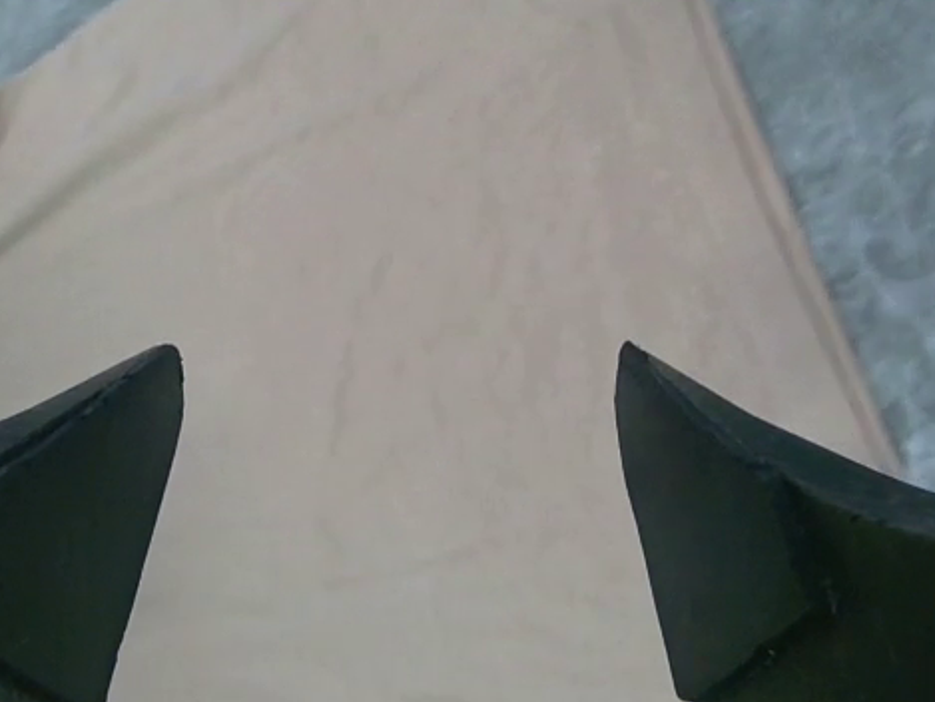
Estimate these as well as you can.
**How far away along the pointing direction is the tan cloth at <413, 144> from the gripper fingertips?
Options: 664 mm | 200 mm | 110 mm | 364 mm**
200 mm

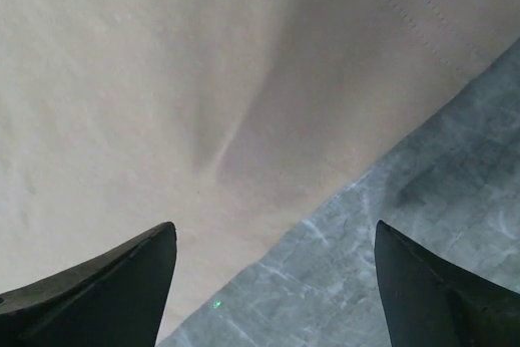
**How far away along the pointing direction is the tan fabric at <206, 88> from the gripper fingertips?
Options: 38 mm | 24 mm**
38 mm

